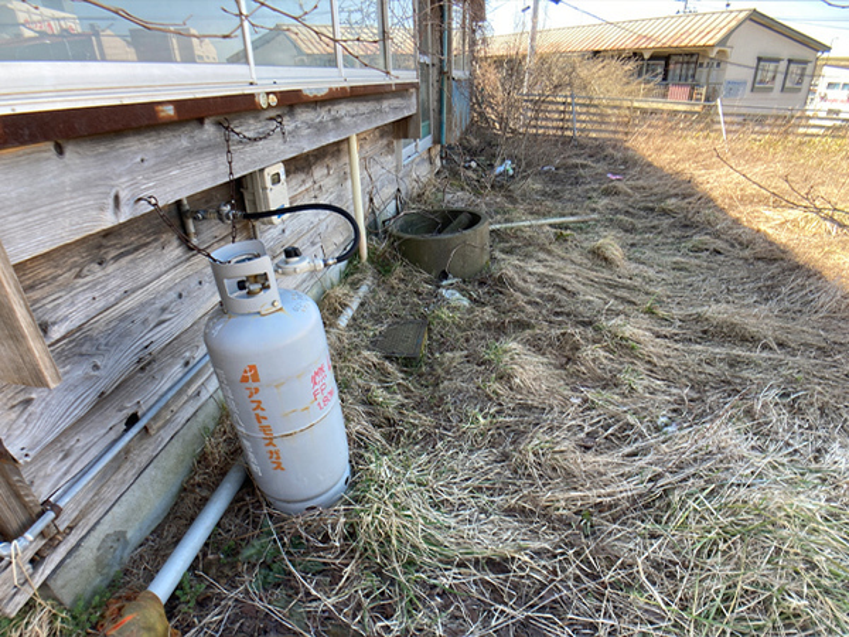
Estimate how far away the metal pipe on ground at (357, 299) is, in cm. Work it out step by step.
Endpoints: (372, 277), (339, 327)
Physical size ≈ 41.8 cm
Apparent size = √((372 - 339)² + (327 - 277)²) = 60 px
Focal length ≈ 460 px
Distance from the camera = focal length · physical size / apparent size = 460 · 41.8 / 60 = 320.5 cm
